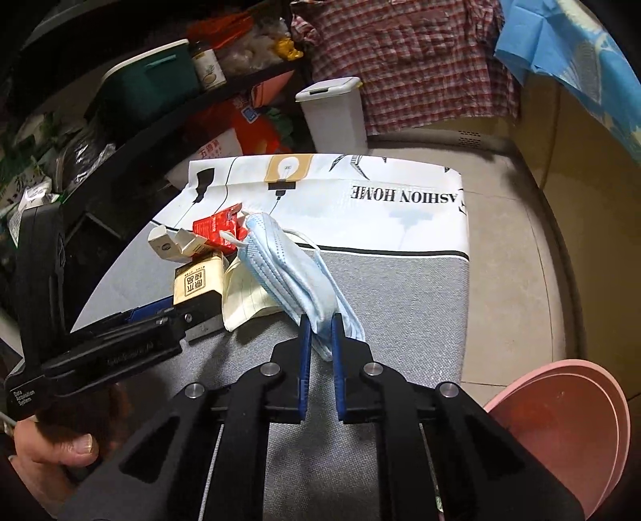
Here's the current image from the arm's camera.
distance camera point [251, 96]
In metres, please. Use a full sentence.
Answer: Along the camera's viewing axis, point [251, 96] is 0.615 metres out.
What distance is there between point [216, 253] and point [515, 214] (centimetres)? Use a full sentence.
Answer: The 3D distance between point [216, 253] and point [515, 214] comes to 79.1 centimetres.
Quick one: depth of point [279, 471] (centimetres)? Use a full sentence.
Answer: Point [279, 471] lies at roughly 10.5 centimetres from the camera.
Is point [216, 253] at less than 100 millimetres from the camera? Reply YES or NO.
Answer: NO
